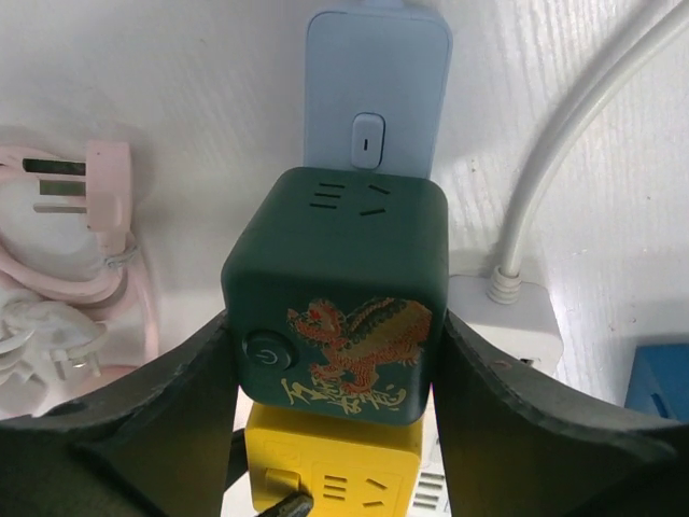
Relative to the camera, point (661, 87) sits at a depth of 15.5 cm.
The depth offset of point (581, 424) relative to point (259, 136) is -12.3 cm.
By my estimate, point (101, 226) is 17.8 cm from the camera.
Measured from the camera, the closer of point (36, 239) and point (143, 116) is point (143, 116).
